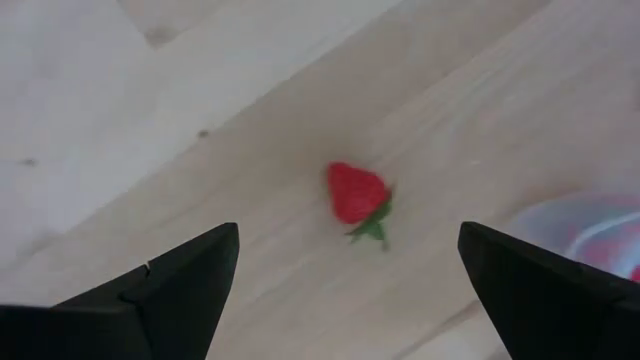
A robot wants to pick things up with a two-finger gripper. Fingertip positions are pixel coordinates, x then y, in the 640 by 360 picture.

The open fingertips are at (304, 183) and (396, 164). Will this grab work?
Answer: Yes

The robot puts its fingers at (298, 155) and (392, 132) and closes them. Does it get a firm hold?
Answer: No

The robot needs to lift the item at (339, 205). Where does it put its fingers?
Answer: [[323, 229], [383, 158]]

